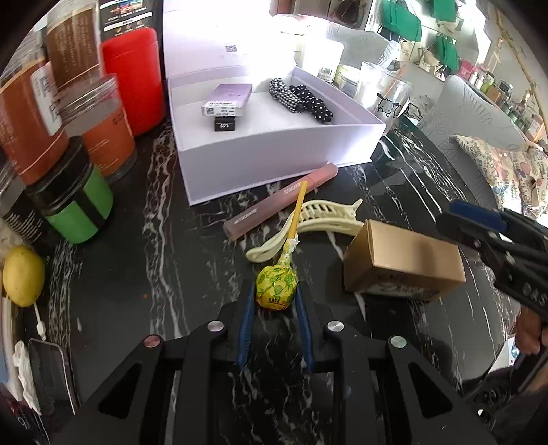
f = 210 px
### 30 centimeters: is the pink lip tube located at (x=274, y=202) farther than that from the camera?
No.

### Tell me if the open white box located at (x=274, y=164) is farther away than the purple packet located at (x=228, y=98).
No.

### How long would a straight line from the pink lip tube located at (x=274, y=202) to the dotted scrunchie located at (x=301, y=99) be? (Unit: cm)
21 centimeters.

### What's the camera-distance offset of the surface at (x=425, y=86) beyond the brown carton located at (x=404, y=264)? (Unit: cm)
117 centimeters.

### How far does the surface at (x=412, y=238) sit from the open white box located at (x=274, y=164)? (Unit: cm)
13 centimeters.

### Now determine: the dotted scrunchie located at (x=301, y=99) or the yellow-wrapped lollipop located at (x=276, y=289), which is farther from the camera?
The dotted scrunchie.

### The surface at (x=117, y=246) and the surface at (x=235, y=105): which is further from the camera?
The surface at (x=235, y=105).

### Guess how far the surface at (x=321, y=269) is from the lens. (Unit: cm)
16 centimeters.

